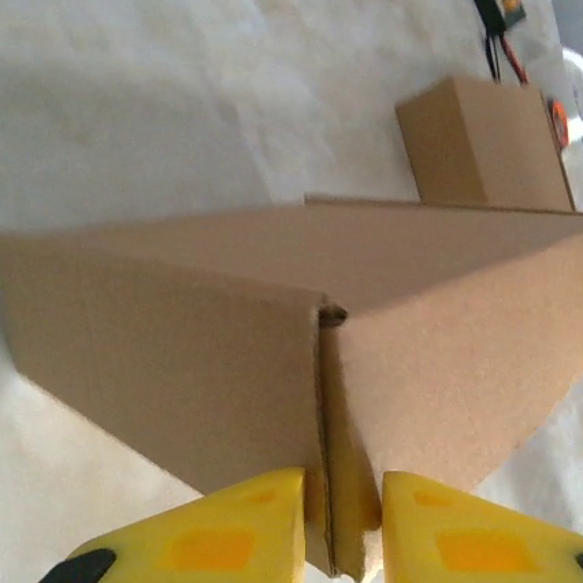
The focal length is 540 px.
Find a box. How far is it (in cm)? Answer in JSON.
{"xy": [348, 342], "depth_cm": 8.7}
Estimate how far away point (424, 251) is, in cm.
14.4
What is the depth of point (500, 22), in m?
0.518
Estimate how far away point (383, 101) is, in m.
0.383
